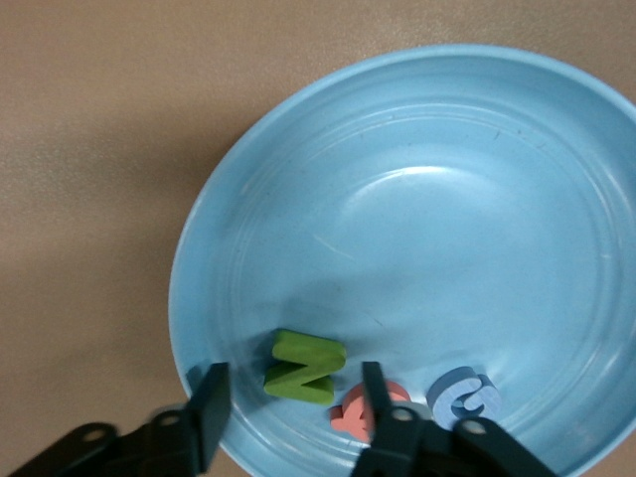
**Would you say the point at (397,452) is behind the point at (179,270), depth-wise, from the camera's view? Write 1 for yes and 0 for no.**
0

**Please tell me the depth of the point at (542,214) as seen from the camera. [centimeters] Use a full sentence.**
The camera sees the point at (542,214) at a depth of 15.4 centimeters.

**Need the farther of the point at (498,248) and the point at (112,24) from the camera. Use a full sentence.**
Between the point at (498,248) and the point at (112,24), the one lying at greater depth is the point at (498,248).

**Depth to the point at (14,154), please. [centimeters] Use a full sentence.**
Looking through the camera, the point at (14,154) is about 14.7 centimeters away.

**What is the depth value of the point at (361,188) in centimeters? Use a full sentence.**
The point at (361,188) has a depth from the camera of 15.0 centimeters.

